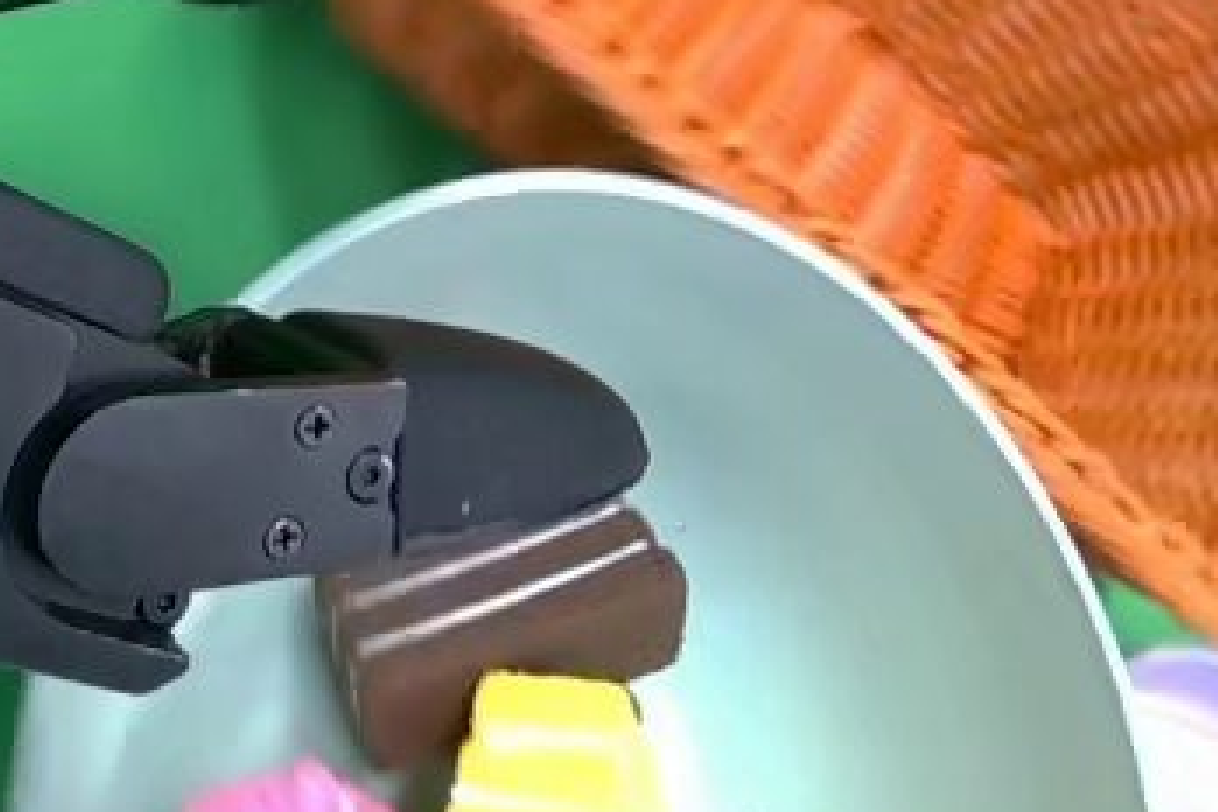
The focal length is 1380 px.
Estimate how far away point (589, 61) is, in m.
0.272
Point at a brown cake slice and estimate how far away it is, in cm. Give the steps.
Pixel: (495, 631)
Edge pixels: (336, 685), (676, 564)
Apparent span = √((676 - 336)² + (685 - 564)²) = 361 px
Physical span ≈ 6.9 cm
Depth = focal length × physical span / apparent span = 1380 × 6.9 / 361 = 26.4 cm
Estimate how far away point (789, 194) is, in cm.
28.0
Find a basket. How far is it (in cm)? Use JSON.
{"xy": [964, 29], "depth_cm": 41.1}
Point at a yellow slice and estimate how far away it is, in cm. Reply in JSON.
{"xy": [561, 789], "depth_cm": 22.9}
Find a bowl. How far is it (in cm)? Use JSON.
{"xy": [932, 663], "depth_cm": 28.0}
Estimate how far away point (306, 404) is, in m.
0.128
